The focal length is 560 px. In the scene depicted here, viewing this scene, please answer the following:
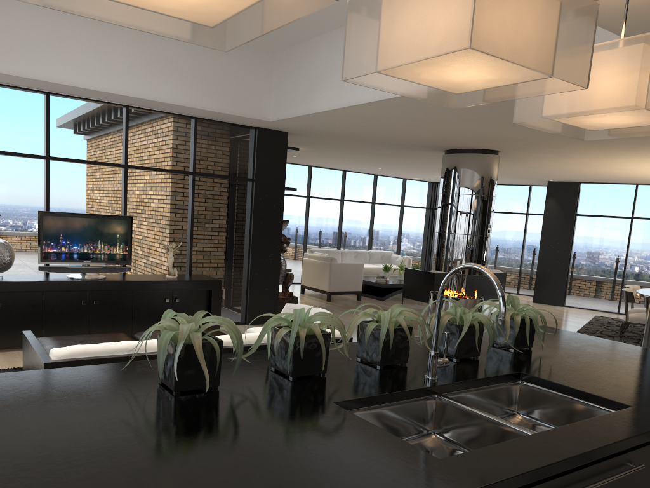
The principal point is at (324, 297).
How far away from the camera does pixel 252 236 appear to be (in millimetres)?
7794

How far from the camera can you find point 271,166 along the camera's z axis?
7.79 meters

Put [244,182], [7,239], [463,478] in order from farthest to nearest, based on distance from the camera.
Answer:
1. [244,182]
2. [7,239]
3. [463,478]

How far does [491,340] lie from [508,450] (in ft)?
2.94

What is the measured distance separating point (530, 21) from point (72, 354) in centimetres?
266

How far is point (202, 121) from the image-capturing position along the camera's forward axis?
7241 millimetres

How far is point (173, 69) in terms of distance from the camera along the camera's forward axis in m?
6.29

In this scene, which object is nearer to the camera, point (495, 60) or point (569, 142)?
point (495, 60)

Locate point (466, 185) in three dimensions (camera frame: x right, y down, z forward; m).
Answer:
(2.10, -1.65, 8.28)

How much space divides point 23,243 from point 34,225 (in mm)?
228

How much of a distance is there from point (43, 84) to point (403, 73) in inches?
208

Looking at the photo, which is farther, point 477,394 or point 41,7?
point 41,7

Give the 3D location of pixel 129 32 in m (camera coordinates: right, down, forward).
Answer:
(-2.08, -2.83, 5.97)

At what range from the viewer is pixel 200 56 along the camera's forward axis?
6.44 metres

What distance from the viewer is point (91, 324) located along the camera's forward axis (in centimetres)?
616

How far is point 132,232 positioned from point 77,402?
210 inches

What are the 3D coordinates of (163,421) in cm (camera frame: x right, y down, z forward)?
(-40, 31, 139)

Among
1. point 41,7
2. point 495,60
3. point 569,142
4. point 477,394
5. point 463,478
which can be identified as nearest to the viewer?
point 463,478

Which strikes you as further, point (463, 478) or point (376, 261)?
point (376, 261)

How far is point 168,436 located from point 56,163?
6006mm

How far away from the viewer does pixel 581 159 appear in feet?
27.8

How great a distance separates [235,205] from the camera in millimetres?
7688

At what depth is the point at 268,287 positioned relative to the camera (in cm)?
808
